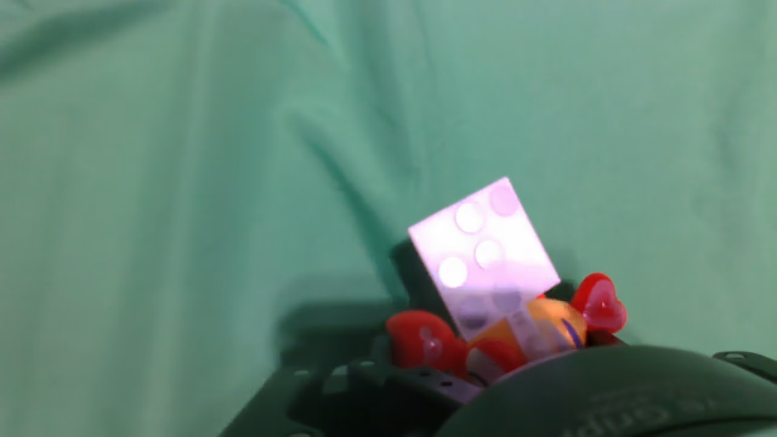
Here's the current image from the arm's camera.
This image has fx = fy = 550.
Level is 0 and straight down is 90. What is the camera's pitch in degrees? 84°
